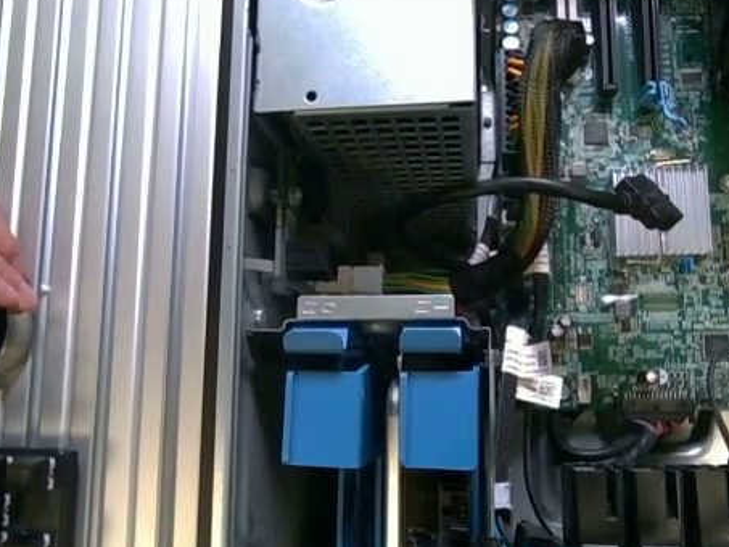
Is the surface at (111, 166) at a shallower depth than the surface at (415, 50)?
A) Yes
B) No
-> B
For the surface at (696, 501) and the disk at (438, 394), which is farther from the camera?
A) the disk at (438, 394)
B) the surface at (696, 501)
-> B
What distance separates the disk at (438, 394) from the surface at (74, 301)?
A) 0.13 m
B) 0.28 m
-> B
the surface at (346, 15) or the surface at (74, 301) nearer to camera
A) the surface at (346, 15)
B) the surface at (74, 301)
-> A
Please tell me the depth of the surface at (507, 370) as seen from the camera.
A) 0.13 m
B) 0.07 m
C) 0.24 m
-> C
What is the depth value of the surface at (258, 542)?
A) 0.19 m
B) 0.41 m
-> A
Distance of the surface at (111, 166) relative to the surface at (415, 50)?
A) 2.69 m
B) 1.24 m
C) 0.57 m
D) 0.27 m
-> D
